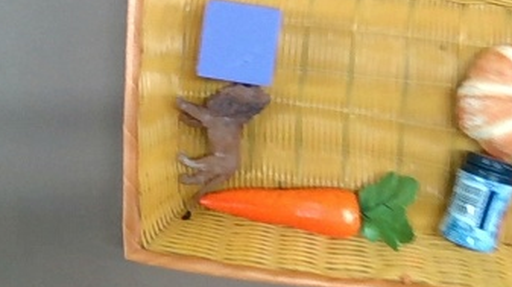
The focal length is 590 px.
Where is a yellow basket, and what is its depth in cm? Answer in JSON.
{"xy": [389, 15], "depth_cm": 52.2}
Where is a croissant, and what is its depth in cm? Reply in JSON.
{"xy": [494, 96], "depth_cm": 48.2}
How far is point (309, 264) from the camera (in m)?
0.498
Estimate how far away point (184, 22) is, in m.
0.523
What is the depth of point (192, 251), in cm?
49.5
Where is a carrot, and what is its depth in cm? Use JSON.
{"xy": [369, 213], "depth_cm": 51.3}
